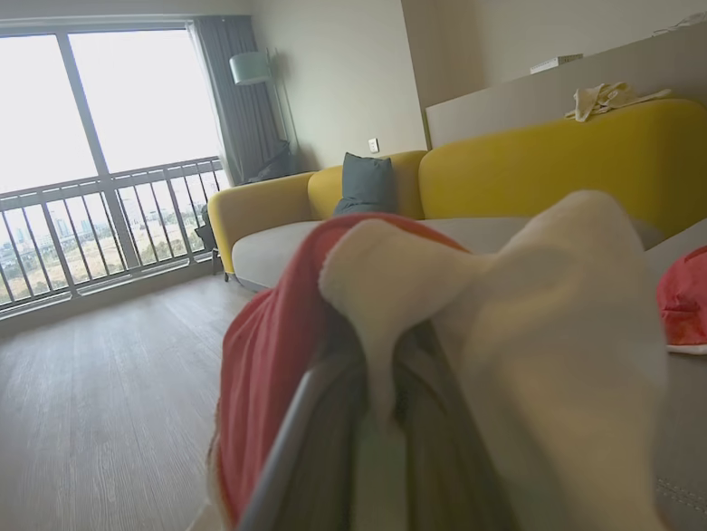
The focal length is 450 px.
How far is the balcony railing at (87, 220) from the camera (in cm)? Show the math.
Physical span ≈ 71.7 cm
Opposite edges: (79, 180), (100, 282)
Span in pixels = √((100 − 79)² + (282 − 180)²) = 104 px
Depth = focal length × physical span / span in pixels = 450 × 71.7 / 104 = 310.2 cm
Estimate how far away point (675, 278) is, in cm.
52.8
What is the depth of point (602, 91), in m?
1.40
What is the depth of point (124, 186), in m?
3.17
